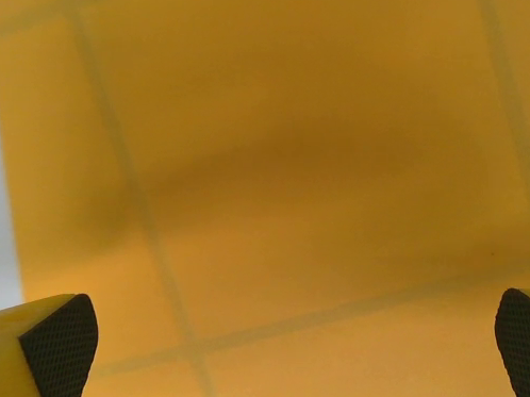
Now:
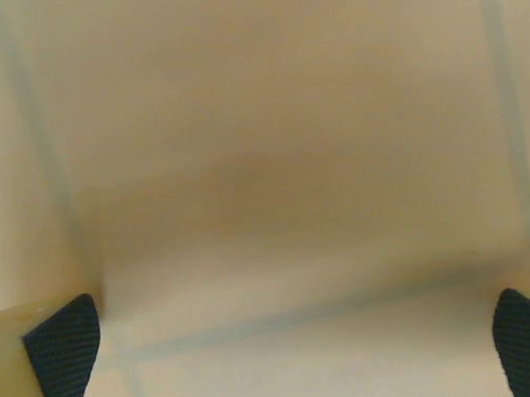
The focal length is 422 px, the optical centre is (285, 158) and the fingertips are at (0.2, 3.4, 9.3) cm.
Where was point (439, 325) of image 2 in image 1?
[457, 324]
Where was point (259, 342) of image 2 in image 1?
[307, 336]
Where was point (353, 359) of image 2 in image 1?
[385, 354]
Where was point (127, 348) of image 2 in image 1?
[195, 339]
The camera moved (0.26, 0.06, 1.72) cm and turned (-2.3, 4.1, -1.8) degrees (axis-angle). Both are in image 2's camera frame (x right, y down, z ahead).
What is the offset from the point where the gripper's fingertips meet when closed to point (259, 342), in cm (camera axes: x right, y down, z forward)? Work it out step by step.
In image 1: (307, 336)
Lens distortion: small
Without the rotation = (307, 336) rotated by (2.3, -4.1, 1.8) degrees = (271, 316)
Parallax in y = 316 - 342 = -26 px
Pixels from centre = 316 - 158 = 158 px
Depth = (focal length × move down - pixels from centre × move ahead) / parallax = (422 × 0.06 - 158 × 1.72) / (-26) = (25.32 - 271.76) / (-26) = -246.44 / (-26) = 9.5 cm
Right of the camera = (x - centre x) × depth / focal length = (259 - 285) × 9.5 / 422 = -0.6 cm
Down from the camera = (y - centre y) × depth / focal length = (342 - 158) × 9.5 / 422 = 4.1 cm
Offset = (right, down, depth) - fingertips = (-0.6, 4.1, 9.5) - (0.2, 3.4, 9.3) = (-0.8, 0.7, 0.2) cm
Would the fingertips close on that exact spot? yes
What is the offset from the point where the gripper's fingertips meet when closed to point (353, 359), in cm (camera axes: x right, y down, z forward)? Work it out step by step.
In image 1: (385, 354)
Lens distortion: small
Without the rotation = (385, 354) rotated by (2.3, -4.1, 1.8) degrees = (346, 334)
Parallax in y = 334 - 359 = -25 px
Pixels from centre = 334 - 158 = 176 px
Depth = (focal length × move down - pixels from centre × move ahead) / parallax = (422 × 0.06 - 176 × 1.72) / (-25) = (25.32 - 302.72) / (-25) = -277.4 / (-25) = 11.1 cm
Right of the camera = (x - centre x) × depth / focal length = (353 - 285) × 11.1 / 422 = 1.8 cm
Down from the camera = (y - centre y) × depth / focal length = (359 - 158) × 11.1 / 422 = 5.3 cm
Offset = (right, down, depth) - fingertips = (1.8, 5.3, 11.1) - (0.2, 3.4, 9.3) = (1.6, 1.9, 1.8) cm
Would the fingertips close on that exact spot? no
